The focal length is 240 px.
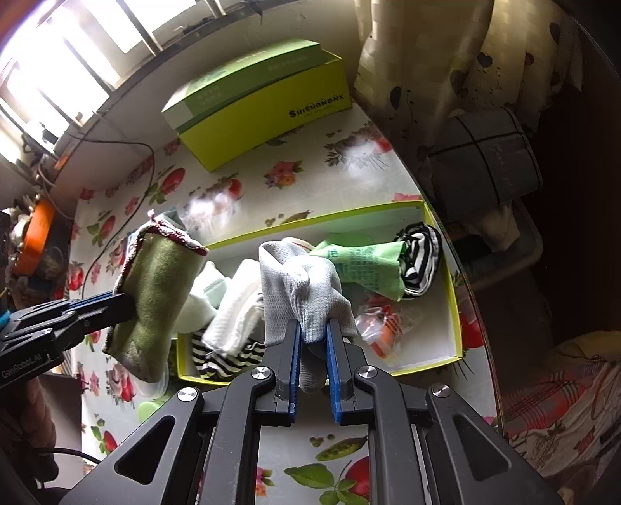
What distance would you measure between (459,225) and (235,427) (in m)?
0.609

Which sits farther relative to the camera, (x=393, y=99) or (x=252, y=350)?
(x=393, y=99)

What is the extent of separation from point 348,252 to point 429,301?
9.6 centimetres

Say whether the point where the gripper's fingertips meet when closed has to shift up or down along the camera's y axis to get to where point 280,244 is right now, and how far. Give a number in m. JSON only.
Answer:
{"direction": "up", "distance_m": 0.048}

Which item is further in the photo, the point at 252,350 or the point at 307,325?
the point at 252,350

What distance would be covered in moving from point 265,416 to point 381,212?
20.9 cm

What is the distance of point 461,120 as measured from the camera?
0.409 metres

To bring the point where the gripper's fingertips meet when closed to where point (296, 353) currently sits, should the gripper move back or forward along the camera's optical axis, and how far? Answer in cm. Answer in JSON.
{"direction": "back", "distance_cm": 3.5}

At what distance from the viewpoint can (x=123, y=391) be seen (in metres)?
0.267

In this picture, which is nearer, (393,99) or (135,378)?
(135,378)

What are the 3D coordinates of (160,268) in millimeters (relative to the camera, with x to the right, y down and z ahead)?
(-92, 3, 126)

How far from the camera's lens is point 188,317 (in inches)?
8.63

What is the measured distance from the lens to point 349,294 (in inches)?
8.22

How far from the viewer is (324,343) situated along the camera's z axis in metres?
0.116

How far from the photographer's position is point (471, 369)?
173mm

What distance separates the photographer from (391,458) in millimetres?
42

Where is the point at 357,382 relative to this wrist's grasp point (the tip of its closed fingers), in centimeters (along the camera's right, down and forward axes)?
(1.6, 0.5, -5.3)

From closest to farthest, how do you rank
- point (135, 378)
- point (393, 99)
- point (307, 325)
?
point (307, 325), point (135, 378), point (393, 99)

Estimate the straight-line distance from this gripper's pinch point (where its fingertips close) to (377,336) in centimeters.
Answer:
6.8

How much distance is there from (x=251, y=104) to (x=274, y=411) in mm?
365

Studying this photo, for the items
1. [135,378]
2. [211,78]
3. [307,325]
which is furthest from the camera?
[211,78]

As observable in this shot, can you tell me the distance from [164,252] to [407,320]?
206 mm

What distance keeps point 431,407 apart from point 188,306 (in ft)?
0.730

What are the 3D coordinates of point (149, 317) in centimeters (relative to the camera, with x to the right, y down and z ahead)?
(-10.4, 3.4, 12.6)

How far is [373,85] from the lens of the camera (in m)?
0.296

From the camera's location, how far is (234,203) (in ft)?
1.059

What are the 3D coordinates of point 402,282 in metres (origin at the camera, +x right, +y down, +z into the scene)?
(0.075, 0.015, 0.184)
